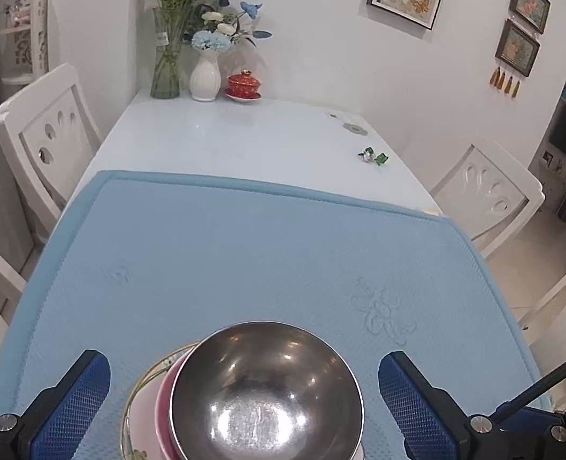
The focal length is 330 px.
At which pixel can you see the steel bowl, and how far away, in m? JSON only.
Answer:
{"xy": [265, 411], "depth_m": 0.190}

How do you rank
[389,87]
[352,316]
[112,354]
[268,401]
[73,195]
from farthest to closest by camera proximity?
1. [389,87]
2. [73,195]
3. [352,316]
4. [112,354]
5. [268,401]

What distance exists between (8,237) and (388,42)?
160.1 centimetres

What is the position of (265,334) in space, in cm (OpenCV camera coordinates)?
(-1.1, 6.8, 20.4)

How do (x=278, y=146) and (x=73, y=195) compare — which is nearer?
(x=73, y=195)

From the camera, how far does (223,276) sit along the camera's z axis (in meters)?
0.396

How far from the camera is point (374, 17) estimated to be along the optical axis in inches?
35.14

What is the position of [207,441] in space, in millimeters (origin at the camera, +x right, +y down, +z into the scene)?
(-40, 120, 154)

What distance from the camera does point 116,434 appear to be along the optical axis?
8.74 inches

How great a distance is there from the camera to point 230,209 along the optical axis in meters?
0.499

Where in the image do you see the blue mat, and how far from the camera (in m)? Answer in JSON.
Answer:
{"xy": [245, 251], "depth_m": 0.439}

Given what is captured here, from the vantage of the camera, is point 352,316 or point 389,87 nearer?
point 352,316

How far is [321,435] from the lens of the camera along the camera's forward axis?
177 millimetres

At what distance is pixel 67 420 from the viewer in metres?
0.066

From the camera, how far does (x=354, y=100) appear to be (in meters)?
1.092

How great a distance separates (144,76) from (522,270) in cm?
279.3

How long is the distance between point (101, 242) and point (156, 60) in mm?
683

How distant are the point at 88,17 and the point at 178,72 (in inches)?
12.78

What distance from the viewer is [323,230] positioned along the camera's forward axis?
0.515 metres
